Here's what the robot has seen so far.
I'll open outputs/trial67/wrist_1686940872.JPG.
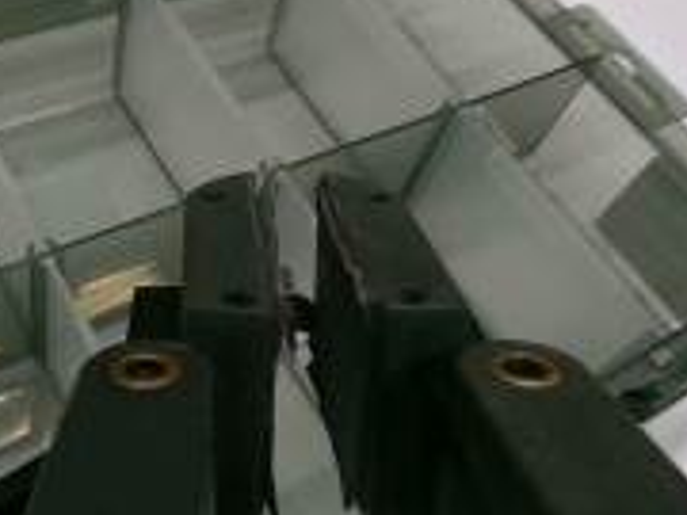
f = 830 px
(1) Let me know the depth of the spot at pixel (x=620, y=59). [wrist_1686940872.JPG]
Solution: 221 millimetres
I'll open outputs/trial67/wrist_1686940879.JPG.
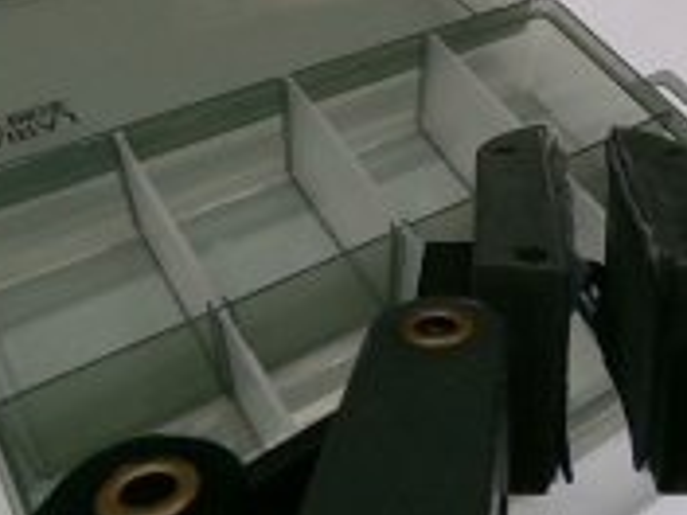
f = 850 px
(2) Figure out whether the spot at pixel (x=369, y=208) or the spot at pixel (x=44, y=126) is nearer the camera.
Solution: The spot at pixel (x=369, y=208)
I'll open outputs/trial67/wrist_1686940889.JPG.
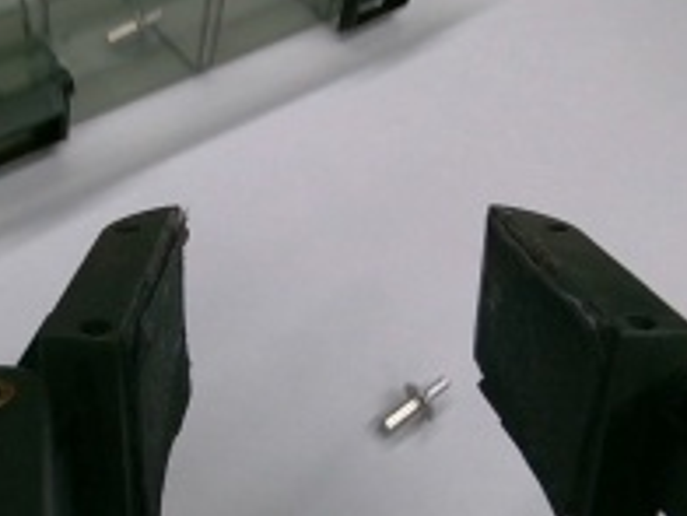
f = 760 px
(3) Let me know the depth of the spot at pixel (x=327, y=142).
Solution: 206 millimetres
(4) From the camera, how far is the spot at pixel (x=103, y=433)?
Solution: 77 millimetres
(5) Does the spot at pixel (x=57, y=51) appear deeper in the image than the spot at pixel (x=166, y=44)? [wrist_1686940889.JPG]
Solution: No
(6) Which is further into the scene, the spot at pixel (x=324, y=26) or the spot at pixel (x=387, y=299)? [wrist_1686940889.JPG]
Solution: The spot at pixel (x=324, y=26)
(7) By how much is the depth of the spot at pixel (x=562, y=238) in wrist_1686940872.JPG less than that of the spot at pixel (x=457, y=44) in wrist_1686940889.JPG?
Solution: 70 millimetres
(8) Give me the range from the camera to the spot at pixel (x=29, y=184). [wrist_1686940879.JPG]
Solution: 235 millimetres
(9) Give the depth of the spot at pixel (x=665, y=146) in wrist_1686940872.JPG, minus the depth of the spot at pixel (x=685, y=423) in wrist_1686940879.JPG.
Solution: 135 millimetres
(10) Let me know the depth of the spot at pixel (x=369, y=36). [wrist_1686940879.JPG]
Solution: 306 millimetres
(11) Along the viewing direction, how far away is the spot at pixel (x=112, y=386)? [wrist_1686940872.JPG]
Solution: 70 millimetres
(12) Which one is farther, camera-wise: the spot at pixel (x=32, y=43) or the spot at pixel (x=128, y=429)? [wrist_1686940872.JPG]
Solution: The spot at pixel (x=32, y=43)
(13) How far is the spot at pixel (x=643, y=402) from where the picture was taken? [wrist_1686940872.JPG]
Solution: 172 millimetres
